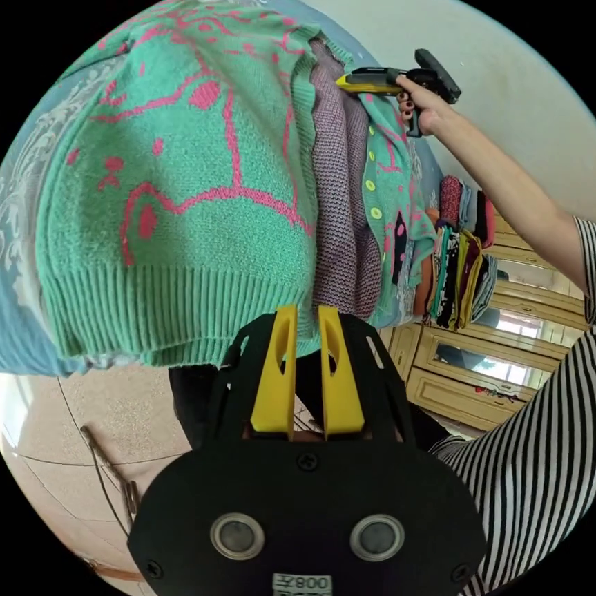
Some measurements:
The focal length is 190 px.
How far from the camera would you say the spot at pixel (196, 467) is?
4.0 centimeters.
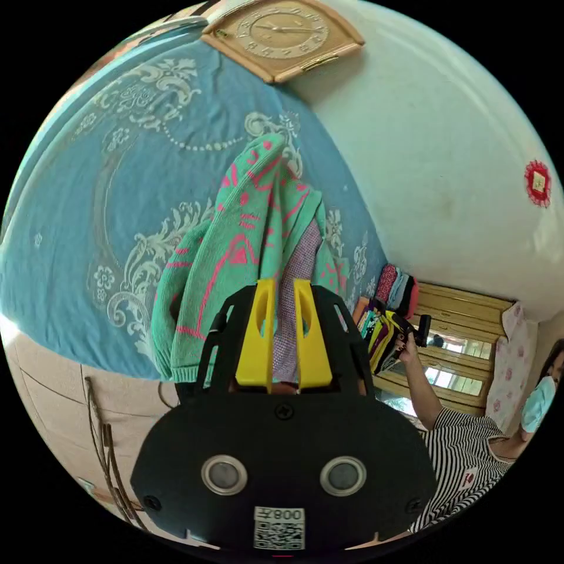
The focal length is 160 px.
How far from the camera would you say the spot at pixel (286, 247) is?
47.3 centimeters.
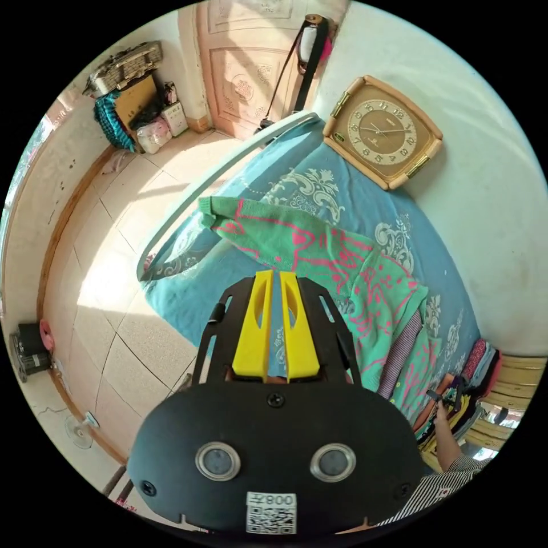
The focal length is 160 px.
How far from the camera would you say the spot at pixel (364, 376) is?
45.1 centimeters.
